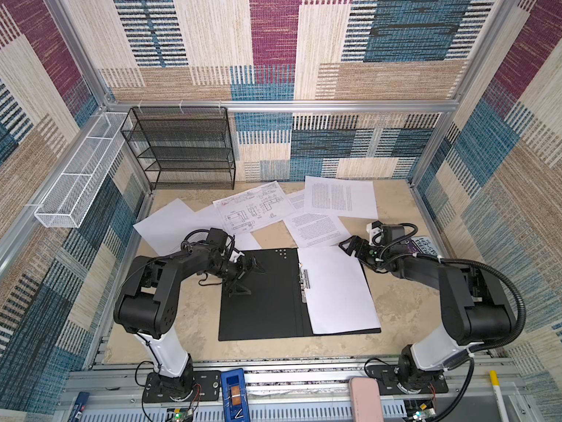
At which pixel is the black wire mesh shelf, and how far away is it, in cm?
(177, 148), 112.8 cm
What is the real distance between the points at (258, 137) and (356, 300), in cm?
69.2
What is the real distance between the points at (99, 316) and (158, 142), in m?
0.66
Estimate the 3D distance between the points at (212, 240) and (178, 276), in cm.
29.2
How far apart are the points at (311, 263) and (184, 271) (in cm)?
51.2
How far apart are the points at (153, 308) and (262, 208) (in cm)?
70.1
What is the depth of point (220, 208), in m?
1.16
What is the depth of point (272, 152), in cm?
115.7
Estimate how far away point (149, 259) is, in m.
0.53
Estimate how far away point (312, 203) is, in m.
1.16
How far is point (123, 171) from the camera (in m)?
1.08
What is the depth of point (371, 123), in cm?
106.0
